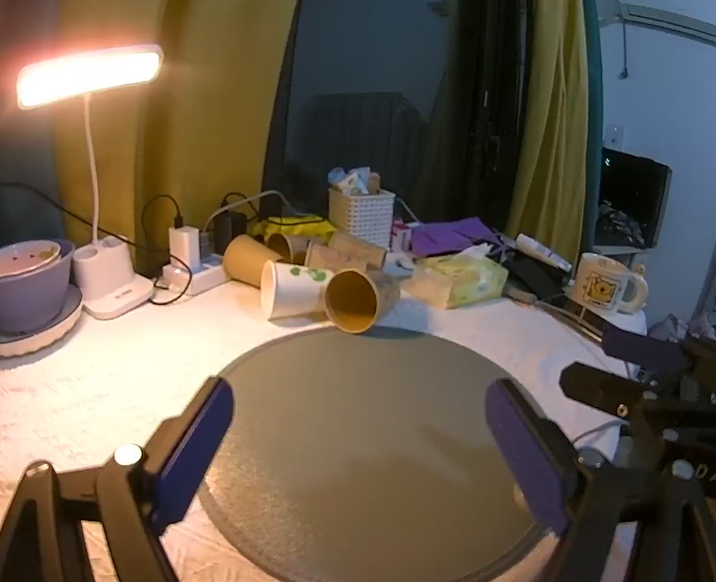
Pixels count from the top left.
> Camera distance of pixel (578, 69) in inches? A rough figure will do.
36 inches from the camera.
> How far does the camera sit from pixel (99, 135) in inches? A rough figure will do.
13 inches, roughly.
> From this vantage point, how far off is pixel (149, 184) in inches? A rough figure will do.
Maybe 18 inches.
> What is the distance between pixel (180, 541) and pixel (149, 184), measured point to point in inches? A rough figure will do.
Somewhere around 19 inches.
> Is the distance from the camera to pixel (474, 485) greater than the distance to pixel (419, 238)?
no
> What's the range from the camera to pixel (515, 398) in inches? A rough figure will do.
4 inches.
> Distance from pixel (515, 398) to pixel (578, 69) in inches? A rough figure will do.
They're about 55 inches apart.
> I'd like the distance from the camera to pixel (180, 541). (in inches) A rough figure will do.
Looks like 6 inches.
